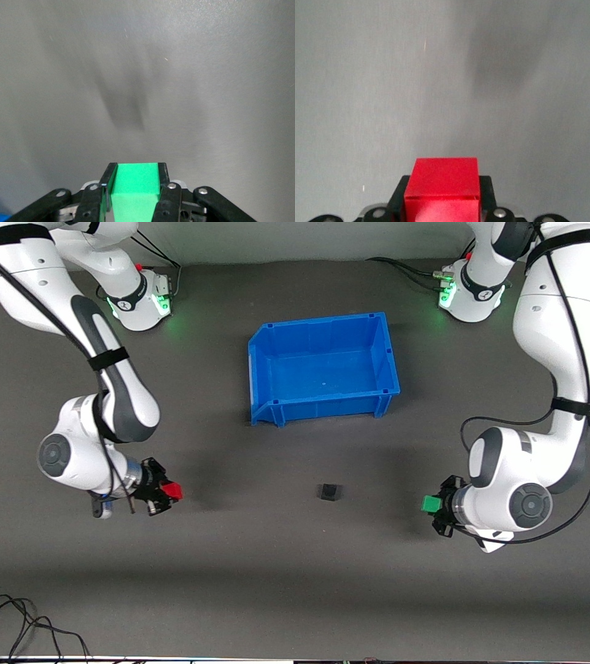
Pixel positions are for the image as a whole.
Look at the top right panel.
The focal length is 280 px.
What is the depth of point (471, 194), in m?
0.13
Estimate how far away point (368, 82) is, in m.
0.23
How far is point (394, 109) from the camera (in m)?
0.23
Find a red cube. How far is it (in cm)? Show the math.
Location: (442, 202)
Opposite edges: (403, 206), (480, 206)
Size in pixels = 480 - 403 = 77 px
Actual size ≈ 3.6 cm
Depth = focal length × actual size / size in pixels = 280 × 3.6 / 77 = 13.1 cm
